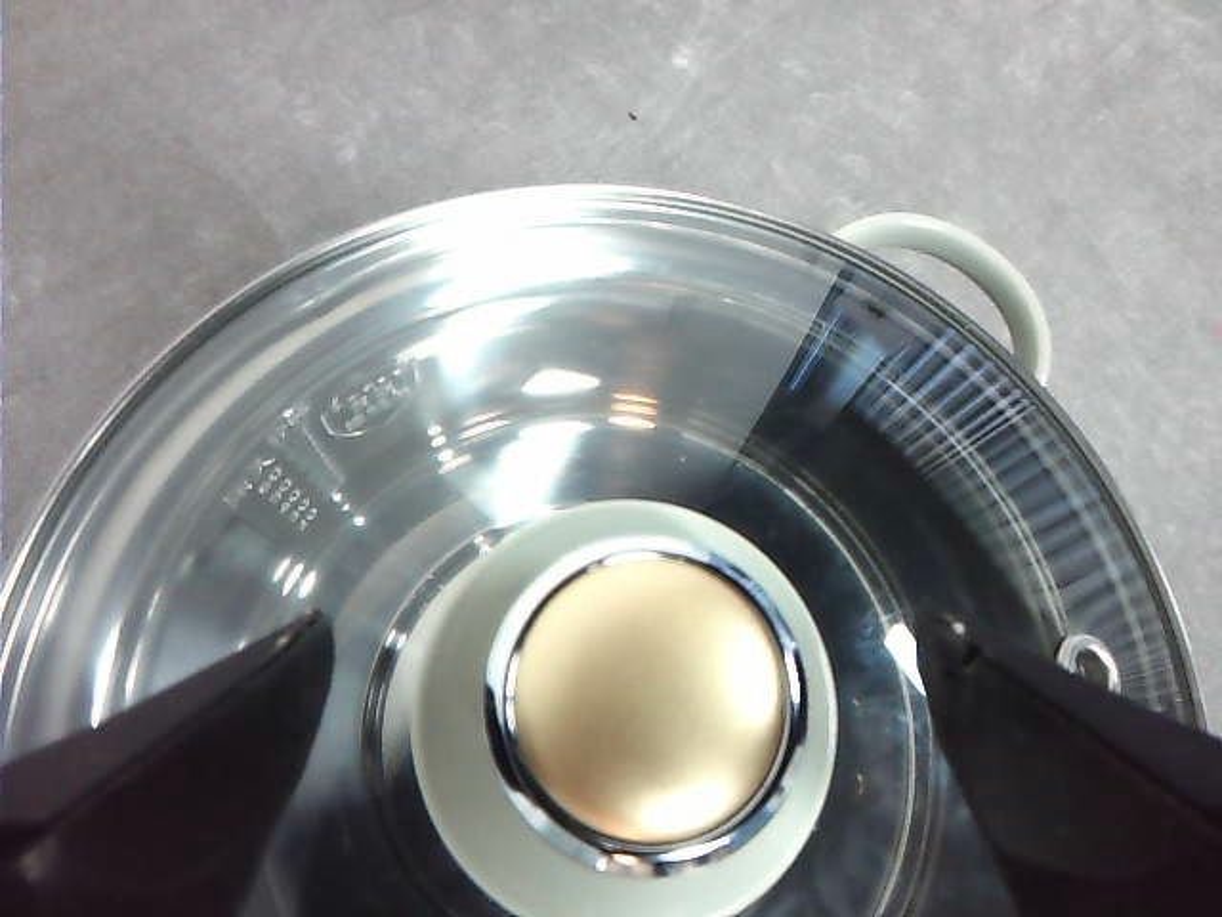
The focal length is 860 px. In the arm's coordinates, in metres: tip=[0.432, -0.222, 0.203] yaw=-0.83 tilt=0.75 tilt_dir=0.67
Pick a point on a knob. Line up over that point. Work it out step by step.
Knob: pixel (640, 705)
Going straight down, the gripper lands at: (624, 635)
Offset right in the picture ≈ 0.001 m
Offset up in the picture ≈ -0.011 m
Picture right, in the arm's axes = (cos(yaw), sin(yaw)) = (cos(-0.83), sin(-0.83)) = (0.675, -0.738)
Picture up, in the arm's axes = (-sin(yaw), cos(yaw)) = (0.738, 0.675)
Move = offset right × picture right + offset up × picture up = 0.001 × (0.675, -0.738) + (-0.011) × (0.738, 0.675) = (-0.007, -0.008) m
Goal = tip + move = (0.432, -0.222) + (-0.007, -0.008) = (0.425, -0.230) m
Length of the move = √((-0.007)² + (-0.008)²) = 0.011 m
Lined up before the move (within 0.02 m)? 0.011 < 0.02, so yes
